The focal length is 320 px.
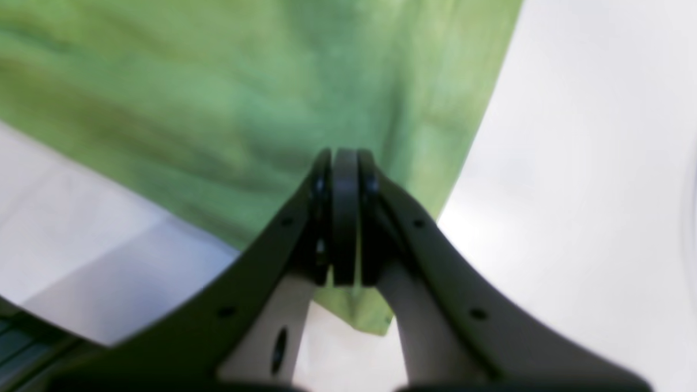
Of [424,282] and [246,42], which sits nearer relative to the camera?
[424,282]

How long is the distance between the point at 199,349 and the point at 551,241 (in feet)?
0.540

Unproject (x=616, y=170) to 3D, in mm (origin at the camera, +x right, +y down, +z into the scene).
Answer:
(125, -12, 145)

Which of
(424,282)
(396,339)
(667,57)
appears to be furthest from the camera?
(396,339)

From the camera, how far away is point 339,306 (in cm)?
17.6

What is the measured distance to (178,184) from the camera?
0.565 ft

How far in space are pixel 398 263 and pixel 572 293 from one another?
13.5 centimetres

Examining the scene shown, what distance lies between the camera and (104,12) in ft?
0.507

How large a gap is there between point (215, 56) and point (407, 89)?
95 mm

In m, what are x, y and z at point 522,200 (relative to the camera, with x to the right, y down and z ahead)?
(0.085, 0.002, 0.153)

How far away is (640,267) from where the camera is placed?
0.508 feet

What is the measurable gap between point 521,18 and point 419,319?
0.439 feet

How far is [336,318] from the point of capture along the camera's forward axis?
7.10 inches

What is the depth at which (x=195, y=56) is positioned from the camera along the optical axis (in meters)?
0.157

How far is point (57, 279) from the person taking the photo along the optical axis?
196 mm

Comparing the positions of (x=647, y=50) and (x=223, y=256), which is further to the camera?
(x=223, y=256)

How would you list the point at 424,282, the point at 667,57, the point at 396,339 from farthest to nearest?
the point at 396,339 > the point at 667,57 > the point at 424,282

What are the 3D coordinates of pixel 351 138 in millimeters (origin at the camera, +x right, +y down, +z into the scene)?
(2, -28, 156)

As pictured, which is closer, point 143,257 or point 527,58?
point 527,58

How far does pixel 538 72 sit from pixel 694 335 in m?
0.164

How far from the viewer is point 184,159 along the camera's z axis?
6.62 inches

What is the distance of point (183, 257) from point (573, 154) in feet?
0.691

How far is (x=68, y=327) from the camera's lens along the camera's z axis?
20.3 centimetres
